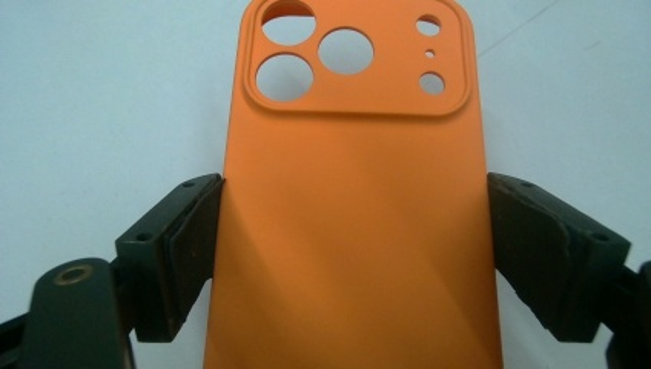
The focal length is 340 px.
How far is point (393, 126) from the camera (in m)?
0.086
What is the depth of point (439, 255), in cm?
8.0
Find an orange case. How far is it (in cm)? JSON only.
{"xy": [353, 283], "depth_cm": 7.8}
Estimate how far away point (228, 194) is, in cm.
8.4
